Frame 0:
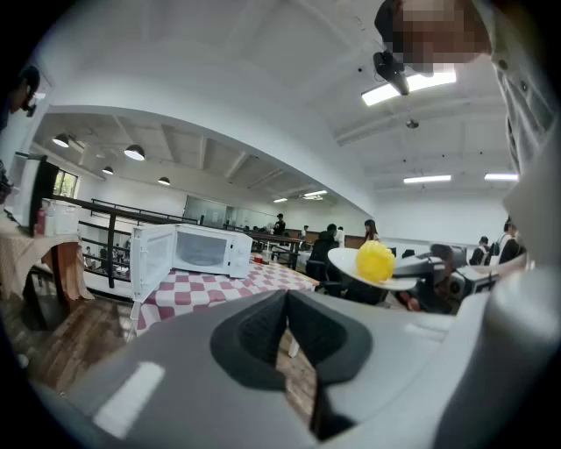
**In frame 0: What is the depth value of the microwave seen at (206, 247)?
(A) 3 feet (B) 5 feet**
A

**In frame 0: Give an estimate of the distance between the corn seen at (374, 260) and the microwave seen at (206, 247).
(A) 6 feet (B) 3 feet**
B

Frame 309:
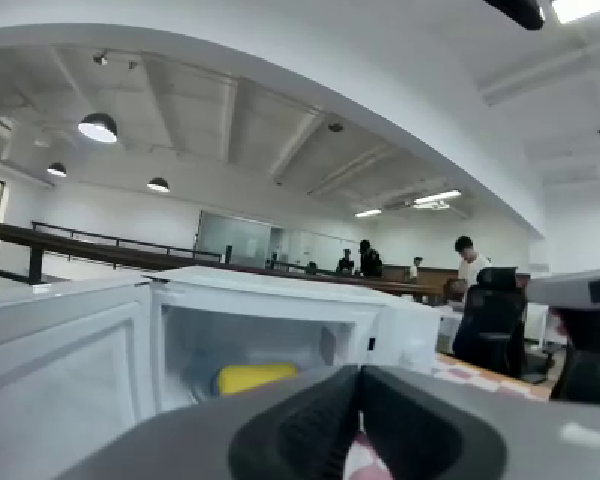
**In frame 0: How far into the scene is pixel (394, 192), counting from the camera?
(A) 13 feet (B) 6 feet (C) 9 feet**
A

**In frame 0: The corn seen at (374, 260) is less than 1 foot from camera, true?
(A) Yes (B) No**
A

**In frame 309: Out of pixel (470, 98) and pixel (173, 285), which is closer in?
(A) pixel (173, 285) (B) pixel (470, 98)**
A

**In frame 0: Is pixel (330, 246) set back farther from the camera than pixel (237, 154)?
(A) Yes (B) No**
B

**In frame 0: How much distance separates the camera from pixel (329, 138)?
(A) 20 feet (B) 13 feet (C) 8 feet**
C

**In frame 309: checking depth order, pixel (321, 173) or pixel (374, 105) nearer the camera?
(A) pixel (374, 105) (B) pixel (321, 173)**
A

